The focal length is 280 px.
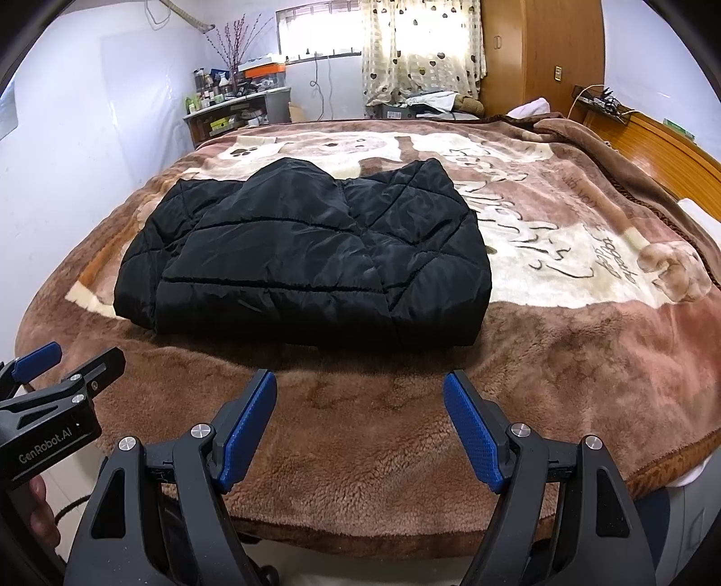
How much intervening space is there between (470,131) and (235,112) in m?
1.638

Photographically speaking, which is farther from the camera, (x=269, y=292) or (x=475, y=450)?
(x=269, y=292)

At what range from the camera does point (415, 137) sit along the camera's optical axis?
92.5cm

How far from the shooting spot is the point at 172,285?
0.871 ft

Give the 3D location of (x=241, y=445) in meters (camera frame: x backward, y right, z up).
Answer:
(-0.074, -0.037, -0.045)

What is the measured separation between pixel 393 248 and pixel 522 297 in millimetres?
224

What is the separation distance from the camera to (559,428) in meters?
0.207

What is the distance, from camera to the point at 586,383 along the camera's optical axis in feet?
0.779

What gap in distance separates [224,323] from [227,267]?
2.20 inches

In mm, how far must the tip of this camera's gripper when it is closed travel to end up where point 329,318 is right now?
116

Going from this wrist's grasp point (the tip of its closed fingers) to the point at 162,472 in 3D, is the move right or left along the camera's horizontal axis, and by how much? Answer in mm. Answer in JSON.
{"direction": "left", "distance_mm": 61}

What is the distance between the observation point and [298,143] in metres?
0.933

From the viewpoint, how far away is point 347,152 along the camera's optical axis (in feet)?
2.660

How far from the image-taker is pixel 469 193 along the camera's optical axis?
22.93 inches

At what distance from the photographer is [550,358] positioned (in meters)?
0.266

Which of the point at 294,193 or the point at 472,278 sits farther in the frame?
the point at 294,193

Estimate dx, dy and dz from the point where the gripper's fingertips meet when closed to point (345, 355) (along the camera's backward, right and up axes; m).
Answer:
(-0.154, -0.015, -0.018)

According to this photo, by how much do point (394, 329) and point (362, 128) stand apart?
1.124m

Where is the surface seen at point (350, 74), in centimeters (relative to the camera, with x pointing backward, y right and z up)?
(-155.5, -6.1, 170.3)

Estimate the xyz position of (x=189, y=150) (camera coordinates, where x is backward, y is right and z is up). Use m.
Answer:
(-1.592, -1.282, 1.156)

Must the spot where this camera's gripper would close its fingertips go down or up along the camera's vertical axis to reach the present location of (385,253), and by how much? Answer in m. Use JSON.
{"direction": "up", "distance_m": 0.083}

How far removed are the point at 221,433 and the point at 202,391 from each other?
195mm

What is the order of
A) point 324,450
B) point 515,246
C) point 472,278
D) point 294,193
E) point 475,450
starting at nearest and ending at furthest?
1. point 475,450
2. point 324,450
3. point 472,278
4. point 294,193
5. point 515,246

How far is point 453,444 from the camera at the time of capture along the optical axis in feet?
0.706

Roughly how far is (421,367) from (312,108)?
2242 millimetres

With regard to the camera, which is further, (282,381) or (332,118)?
(332,118)

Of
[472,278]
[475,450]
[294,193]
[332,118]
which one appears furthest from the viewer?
[332,118]
